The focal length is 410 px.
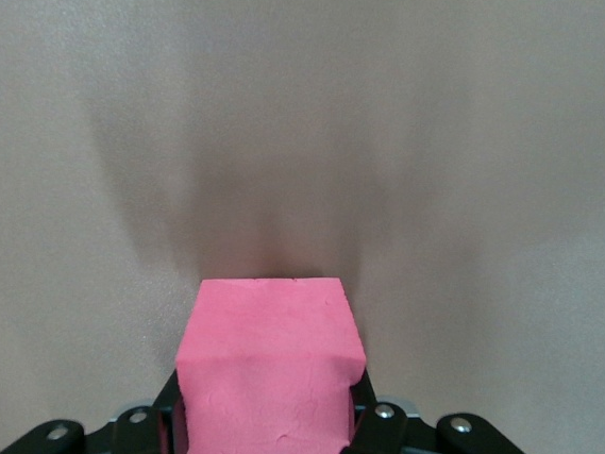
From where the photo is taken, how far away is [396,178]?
0.566ft

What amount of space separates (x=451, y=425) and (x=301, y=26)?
0.451 ft

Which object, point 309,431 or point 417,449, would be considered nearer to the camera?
point 417,449

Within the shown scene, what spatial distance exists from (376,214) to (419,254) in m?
0.029

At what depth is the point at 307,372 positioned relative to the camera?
131mm

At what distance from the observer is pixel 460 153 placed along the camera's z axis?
0.173 metres

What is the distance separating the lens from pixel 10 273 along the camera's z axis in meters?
0.161

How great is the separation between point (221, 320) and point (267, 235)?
0.138 ft

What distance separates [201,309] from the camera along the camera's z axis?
150 millimetres

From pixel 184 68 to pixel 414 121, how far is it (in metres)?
0.091

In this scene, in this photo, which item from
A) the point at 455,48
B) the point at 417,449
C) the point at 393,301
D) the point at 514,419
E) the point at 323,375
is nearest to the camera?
the point at 417,449

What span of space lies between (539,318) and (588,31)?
0.131 meters

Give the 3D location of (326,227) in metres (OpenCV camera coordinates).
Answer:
(0.010, 0.000, 0.174)

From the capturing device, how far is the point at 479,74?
164mm

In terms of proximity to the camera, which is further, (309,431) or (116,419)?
(309,431)

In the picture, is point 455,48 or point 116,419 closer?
point 116,419

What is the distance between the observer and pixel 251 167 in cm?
16.2

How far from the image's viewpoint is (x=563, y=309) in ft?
0.676

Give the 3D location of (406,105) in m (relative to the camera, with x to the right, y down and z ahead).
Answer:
(0.042, -0.049, 0.164)

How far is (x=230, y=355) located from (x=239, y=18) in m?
0.116

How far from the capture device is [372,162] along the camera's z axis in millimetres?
169

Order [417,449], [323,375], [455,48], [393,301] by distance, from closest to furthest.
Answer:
[417,449] < [323,375] < [455,48] < [393,301]

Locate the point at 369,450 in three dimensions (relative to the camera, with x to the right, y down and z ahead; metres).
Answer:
(0.015, 0.050, 0.092)
